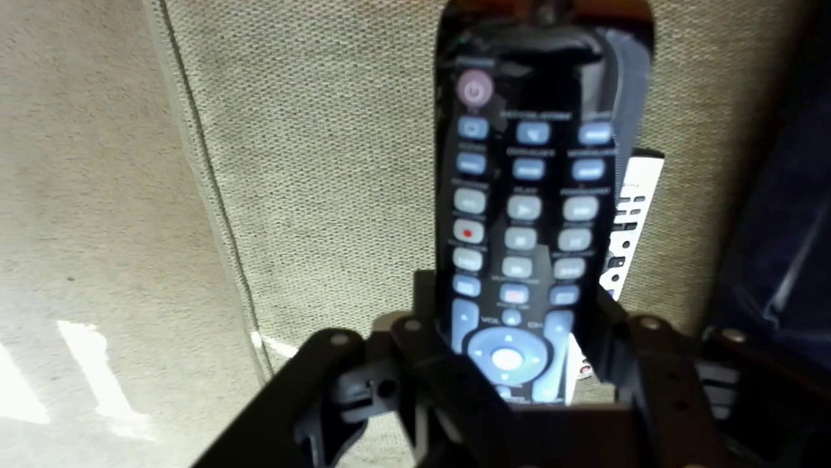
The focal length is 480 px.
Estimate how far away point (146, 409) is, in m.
1.01
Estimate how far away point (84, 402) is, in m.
0.99
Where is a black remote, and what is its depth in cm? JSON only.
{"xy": [543, 62], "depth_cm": 10.6}
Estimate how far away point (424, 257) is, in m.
0.33
